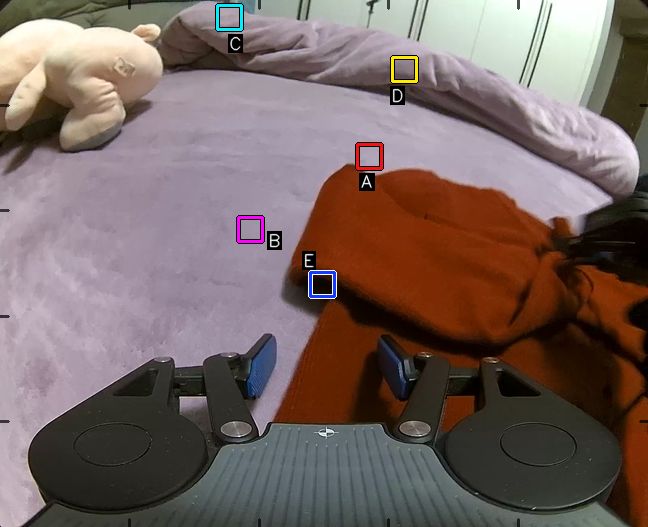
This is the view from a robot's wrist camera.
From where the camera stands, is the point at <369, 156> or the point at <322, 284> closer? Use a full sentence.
In the depth comparison of the point at <369, 156> and the point at <322, 284>, the closer one is the point at <322, 284>.
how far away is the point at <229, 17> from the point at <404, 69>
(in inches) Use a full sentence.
The estimated distance from the point at <229, 17> to the point at <404, 69> is 21.6 in.
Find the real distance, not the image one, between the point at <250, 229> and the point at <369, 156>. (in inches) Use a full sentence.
The point at <369, 156> lies at a distance from the point at <250, 229> of about 8.4 in.
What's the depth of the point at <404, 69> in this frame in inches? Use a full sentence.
The point at <404, 69> sits 25.0 in from the camera.
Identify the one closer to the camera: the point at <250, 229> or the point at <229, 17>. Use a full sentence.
Looking at the point at <250, 229> and the point at <229, 17>, what sits nearer the lens is the point at <250, 229>.
